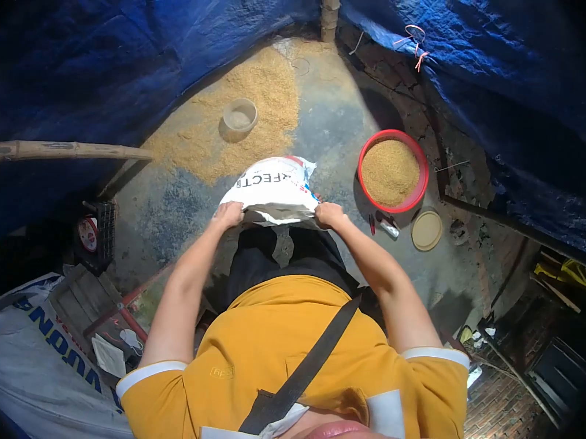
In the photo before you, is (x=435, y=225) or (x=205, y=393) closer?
(x=205, y=393)

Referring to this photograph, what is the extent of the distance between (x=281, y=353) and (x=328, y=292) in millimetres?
161

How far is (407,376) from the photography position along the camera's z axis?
16.7 centimetres

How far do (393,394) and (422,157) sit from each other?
1.301 m

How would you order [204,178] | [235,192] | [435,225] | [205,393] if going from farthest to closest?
1. [435,225]
2. [204,178]
3. [235,192]
4. [205,393]

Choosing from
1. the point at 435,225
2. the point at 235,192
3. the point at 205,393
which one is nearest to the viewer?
the point at 205,393

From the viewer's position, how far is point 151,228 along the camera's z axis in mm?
1237

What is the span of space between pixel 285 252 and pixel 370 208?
56.3 centimetres

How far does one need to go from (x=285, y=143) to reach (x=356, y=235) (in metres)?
0.883

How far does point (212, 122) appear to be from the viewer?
1.130 m

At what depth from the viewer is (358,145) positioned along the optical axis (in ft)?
3.951

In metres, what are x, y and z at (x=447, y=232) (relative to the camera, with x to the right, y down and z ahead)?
(1.126, 0.098, 1.353)

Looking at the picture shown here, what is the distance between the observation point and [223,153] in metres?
1.166

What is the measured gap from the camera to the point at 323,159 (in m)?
1.221

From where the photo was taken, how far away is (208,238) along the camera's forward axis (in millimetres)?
453

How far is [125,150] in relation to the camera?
2.746 feet

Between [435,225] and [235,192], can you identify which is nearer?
[235,192]

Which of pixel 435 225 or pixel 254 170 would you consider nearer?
pixel 254 170

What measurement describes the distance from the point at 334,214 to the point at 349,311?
0.873 ft

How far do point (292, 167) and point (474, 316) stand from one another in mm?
2211

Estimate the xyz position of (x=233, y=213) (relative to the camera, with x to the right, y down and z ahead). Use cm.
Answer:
(-15.0, -1.6, 55.4)

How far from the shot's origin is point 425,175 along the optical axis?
114.3 centimetres

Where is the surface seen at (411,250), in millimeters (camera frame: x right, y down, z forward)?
(802, 208, 1366)
